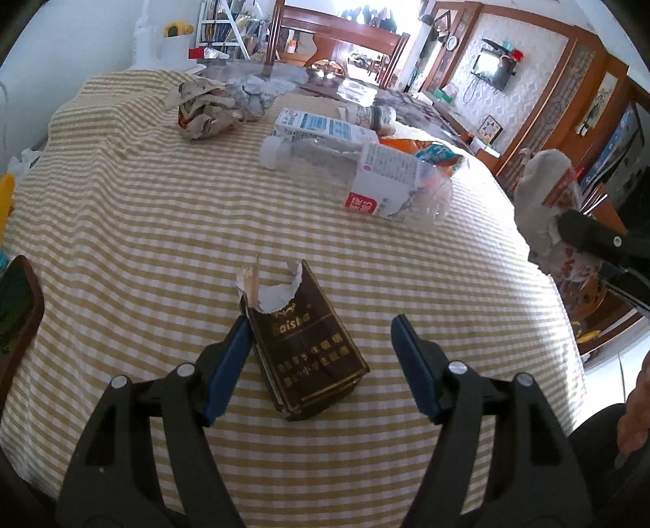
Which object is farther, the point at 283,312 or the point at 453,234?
the point at 453,234

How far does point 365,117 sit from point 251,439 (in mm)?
332

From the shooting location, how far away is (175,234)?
157mm

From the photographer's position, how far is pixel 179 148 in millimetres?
212

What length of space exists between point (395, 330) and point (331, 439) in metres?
0.071

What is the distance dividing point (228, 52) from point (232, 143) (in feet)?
3.123

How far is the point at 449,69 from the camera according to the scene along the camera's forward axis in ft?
8.907

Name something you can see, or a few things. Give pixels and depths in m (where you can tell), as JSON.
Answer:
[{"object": "crumpled paper ball", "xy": [203, 110], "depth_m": 0.199}, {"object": "clear plastic bottle", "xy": [358, 179]}, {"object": "striped tablecloth", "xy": [142, 211], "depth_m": 0.159}, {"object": "torn brown cigarette box", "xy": [305, 345], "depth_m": 0.113}]

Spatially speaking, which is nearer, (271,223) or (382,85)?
(271,223)

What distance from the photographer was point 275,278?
0.159m

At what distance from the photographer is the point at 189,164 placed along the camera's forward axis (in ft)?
0.664

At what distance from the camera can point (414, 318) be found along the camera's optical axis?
6.63 inches

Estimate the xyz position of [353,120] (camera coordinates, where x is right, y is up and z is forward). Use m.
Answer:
(0.037, 0.167, 0.273)

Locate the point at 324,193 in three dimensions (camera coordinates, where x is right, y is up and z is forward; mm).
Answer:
(1, 56, 222)

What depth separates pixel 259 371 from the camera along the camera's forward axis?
12.3 cm

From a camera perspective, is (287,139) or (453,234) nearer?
(287,139)

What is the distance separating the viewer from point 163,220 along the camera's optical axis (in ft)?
0.525

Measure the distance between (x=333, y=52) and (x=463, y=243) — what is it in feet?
2.275
